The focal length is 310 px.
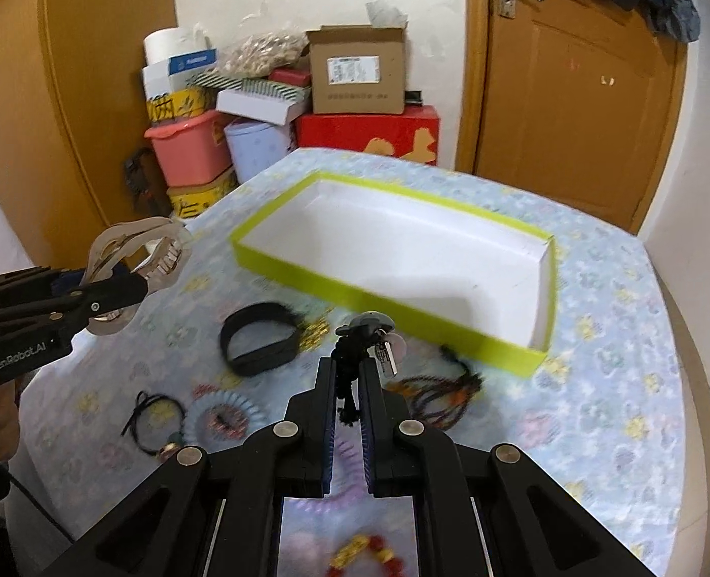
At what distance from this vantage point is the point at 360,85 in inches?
27.24

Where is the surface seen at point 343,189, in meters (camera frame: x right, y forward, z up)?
(-0.013, 0.355, 0.117)

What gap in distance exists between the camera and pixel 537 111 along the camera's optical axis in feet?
2.425

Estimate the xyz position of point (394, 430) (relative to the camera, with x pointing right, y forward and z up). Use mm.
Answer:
(10, 75, -37)

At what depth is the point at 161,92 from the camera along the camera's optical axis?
62.0cm

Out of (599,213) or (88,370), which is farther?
(599,213)

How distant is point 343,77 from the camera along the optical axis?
2.225ft

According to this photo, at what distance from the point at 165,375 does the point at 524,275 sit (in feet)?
1.076

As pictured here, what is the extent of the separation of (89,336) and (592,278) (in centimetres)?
53.0

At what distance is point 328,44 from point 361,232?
63.4 centimetres

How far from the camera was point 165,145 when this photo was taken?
699 millimetres

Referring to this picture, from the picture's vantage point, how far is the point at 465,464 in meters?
0.063

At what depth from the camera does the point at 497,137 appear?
837mm

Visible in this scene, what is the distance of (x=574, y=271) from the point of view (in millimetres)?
273

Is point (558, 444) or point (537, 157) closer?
point (558, 444)

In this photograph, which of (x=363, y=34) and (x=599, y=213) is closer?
(x=363, y=34)

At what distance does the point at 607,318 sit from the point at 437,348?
0.186m

